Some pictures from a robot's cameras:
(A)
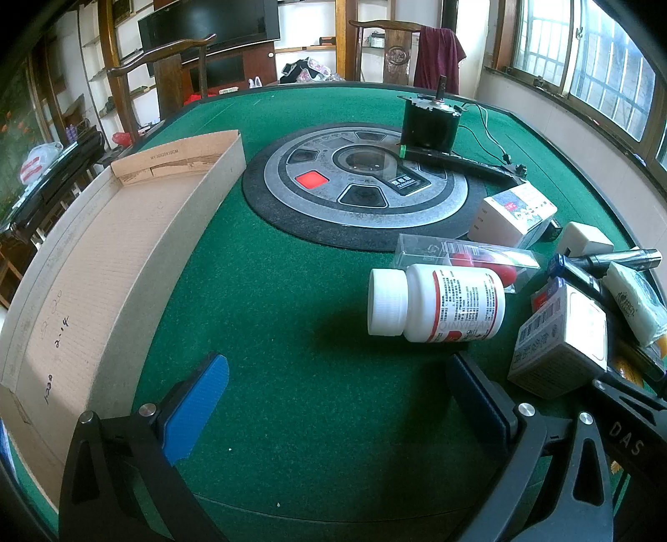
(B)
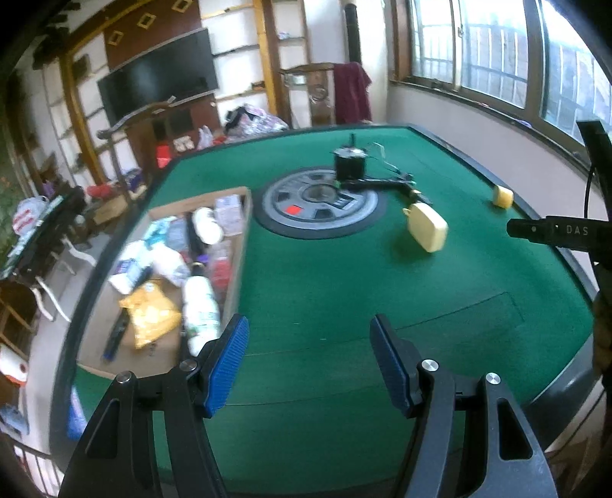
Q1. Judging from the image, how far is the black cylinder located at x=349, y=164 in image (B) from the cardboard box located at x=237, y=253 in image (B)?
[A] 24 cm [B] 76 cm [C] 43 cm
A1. A

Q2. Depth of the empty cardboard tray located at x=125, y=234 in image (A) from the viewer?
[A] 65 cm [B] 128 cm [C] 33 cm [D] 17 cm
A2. D

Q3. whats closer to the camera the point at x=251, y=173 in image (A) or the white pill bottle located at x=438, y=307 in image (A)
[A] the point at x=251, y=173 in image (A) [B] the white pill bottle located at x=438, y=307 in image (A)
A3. B

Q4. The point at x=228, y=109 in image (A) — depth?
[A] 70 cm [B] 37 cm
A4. B

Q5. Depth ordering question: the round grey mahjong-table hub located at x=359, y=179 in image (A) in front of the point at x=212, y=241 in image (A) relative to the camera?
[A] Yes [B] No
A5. B

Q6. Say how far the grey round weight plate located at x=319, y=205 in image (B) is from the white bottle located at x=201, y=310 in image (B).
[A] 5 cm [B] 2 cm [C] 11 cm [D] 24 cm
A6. D

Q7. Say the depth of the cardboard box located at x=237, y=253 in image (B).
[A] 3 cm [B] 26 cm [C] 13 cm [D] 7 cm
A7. B

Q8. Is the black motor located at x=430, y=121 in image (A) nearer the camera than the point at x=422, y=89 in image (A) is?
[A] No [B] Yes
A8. B

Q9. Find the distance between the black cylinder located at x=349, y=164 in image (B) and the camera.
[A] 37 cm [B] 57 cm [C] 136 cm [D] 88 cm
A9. A

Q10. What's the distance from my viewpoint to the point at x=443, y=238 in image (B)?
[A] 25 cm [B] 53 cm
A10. A

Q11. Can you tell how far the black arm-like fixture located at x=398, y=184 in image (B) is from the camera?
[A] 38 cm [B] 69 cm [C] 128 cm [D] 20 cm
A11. A

